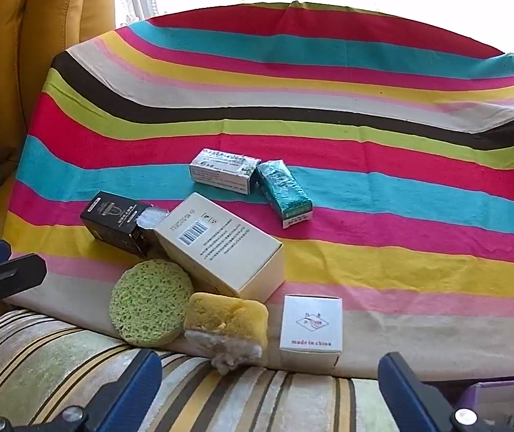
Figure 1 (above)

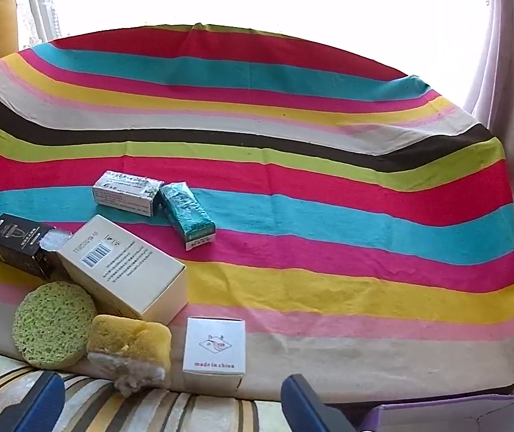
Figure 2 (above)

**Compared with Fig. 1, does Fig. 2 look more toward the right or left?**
Right.

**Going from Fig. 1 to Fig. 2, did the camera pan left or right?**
Right.

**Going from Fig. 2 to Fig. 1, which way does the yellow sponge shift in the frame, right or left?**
Right.

